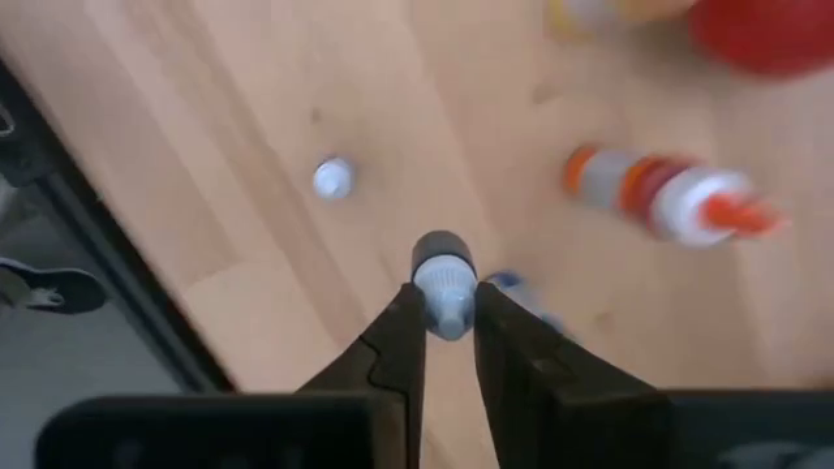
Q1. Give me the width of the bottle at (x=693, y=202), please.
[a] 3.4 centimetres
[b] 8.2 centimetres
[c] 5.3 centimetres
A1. a

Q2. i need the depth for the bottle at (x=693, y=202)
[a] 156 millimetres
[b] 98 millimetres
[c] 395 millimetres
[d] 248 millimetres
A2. a

